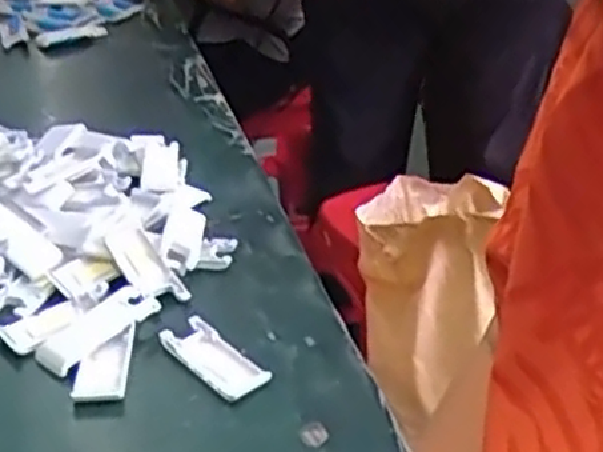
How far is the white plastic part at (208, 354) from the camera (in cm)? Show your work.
Edge pixels: (164, 329), (247, 394)
Real size ≈ 8.9 cm
Apparent size = √((247 − 164)² + (394 − 329)²) = 105 px
Focal length ≈ 910 px
Depth = focal length × real size / apparent size = 910 × 8.9 / 105 = 77.1 cm
